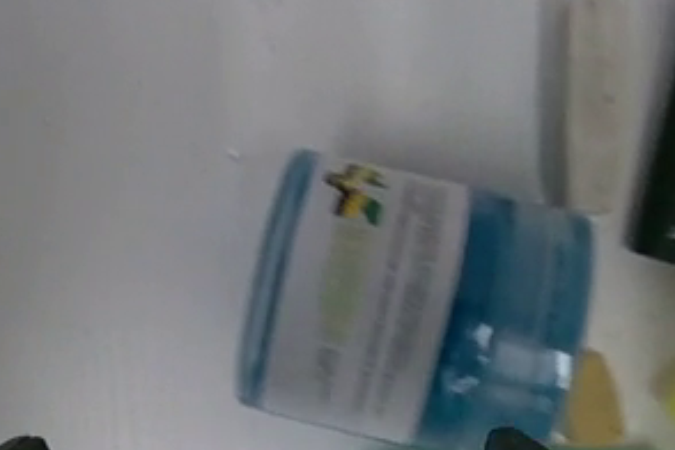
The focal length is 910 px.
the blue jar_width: 7.0 centimeters
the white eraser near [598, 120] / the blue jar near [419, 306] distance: 7.9 centimeters
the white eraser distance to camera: 22.7 centimeters
